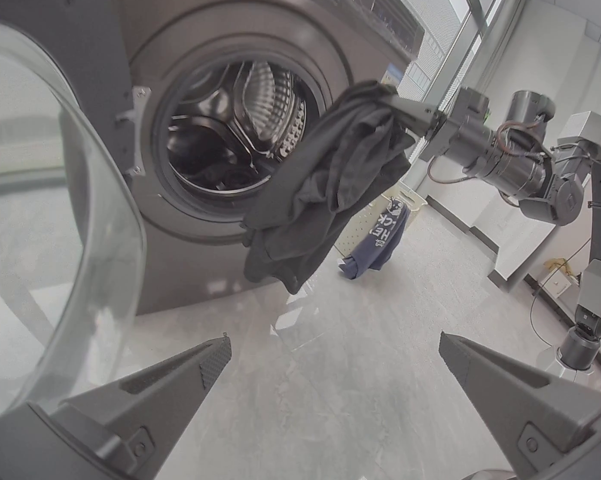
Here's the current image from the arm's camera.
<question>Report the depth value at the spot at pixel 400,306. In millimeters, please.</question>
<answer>Roughly 873 millimeters</answer>
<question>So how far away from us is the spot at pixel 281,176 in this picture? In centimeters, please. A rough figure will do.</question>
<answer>Roughly 25 centimeters</answer>
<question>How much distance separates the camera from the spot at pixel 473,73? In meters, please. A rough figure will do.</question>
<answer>Roughly 1.34 meters</answer>
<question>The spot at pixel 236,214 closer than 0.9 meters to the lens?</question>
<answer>Yes</answer>
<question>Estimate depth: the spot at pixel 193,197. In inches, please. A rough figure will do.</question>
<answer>Roughly 15 inches</answer>
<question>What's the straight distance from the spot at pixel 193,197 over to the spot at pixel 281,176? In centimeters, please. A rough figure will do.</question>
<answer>Roughly 22 centimeters</answer>
